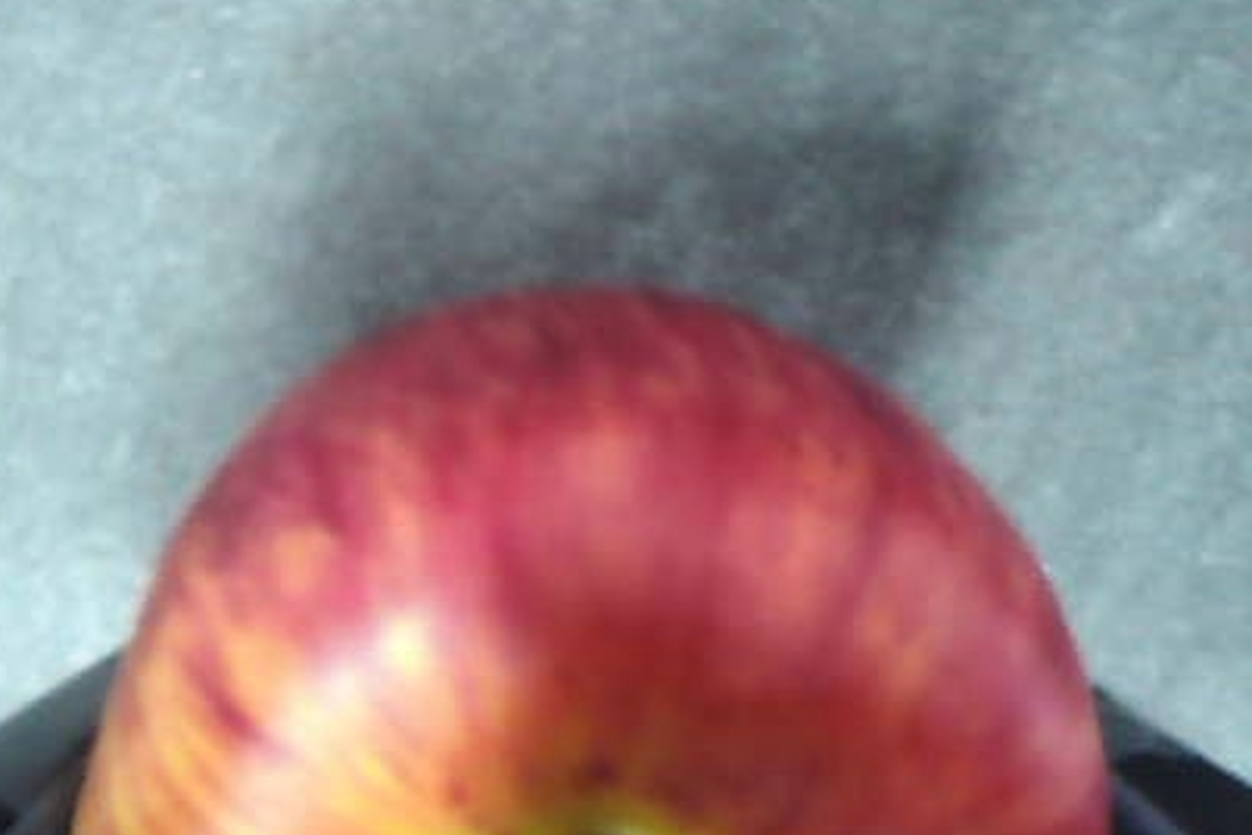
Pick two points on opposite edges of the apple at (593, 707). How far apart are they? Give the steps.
True size ~ 6.1 cm
Endpoints: (107, 707), (1091, 707)
Size in the image = 1091 - 107 = 984 px
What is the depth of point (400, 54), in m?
0.143
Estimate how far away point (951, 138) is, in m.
0.143
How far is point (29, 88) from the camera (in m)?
0.144
